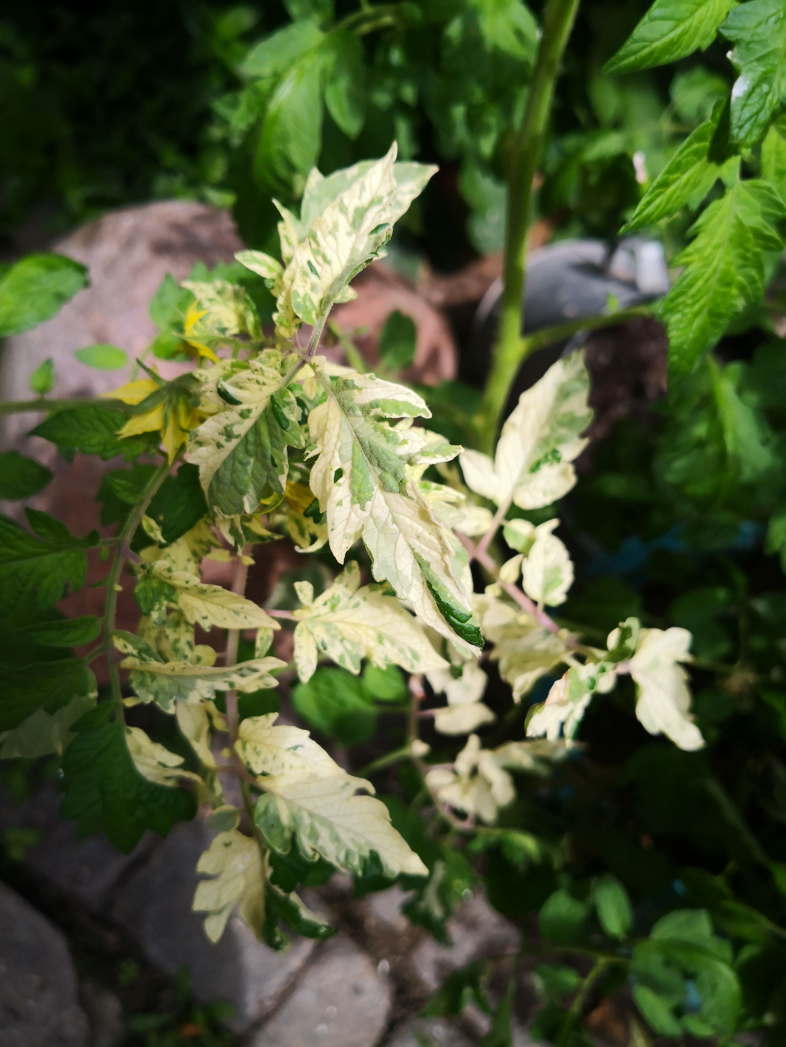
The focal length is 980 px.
- the yellow flower seen at column 158, row 413 physical width: 2.1 cm
- the green plant stem seen at column 234, row 726 camera depth: 30.4 cm
- the thin branch seen at column 118, row 571 range from camera: 28.4 cm
- more distant: the yellow flower seen at column 158, row 413 or the gray paving stone seen at column 189, row 940: The gray paving stone
